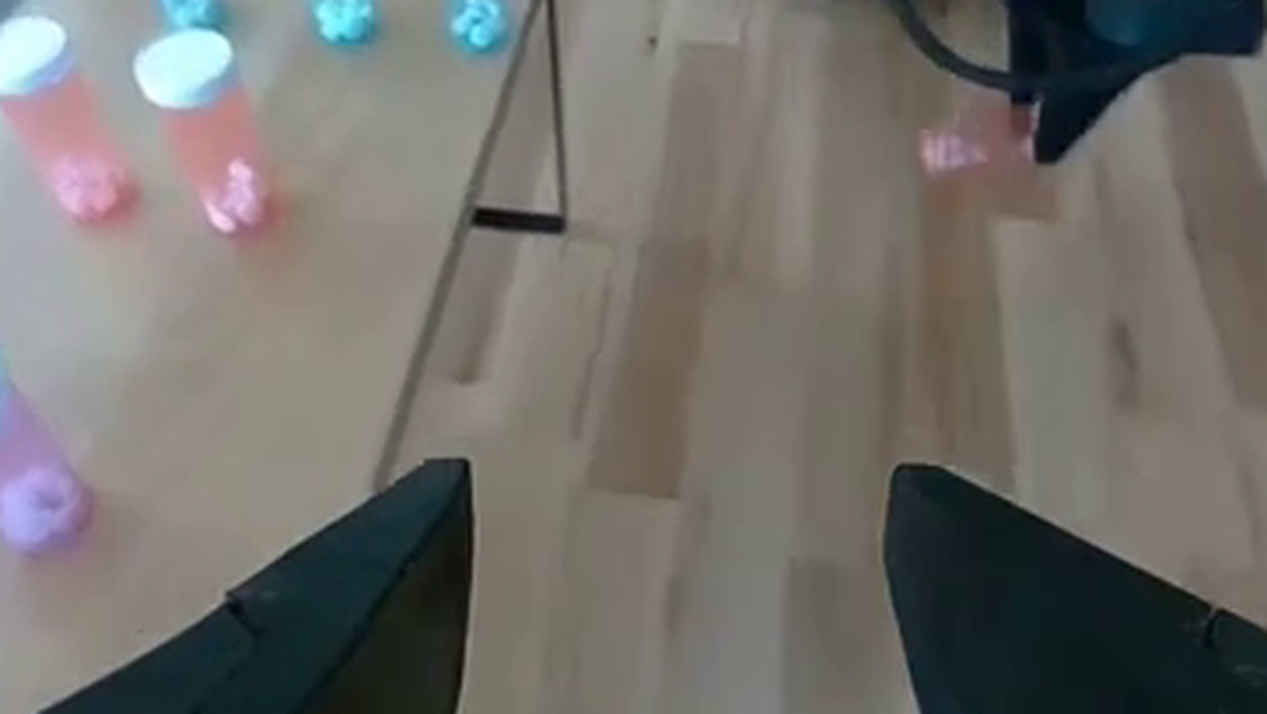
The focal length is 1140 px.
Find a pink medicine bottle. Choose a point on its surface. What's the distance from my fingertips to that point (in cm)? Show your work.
Where the fingertips would meet: at (704, 519), depth ≈ 11.0 cm
Pink medicine bottle: at (19, 54), depth ≈ 31.6 cm
Forward = object depth - fingertip depth = 31.6 - 11.0 = 20.6 cm
Right of the fingertips ≈ -17.3 cm
Down from the fingertips ≈ -9.4 cm
Straight-line distance = √(forward² + right² + down²) = √(20.6² + (-17.3)² + (-9.4)²) = 28.5 cm
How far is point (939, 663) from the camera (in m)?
0.094
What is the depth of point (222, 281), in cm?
33.9
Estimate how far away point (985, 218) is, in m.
0.539
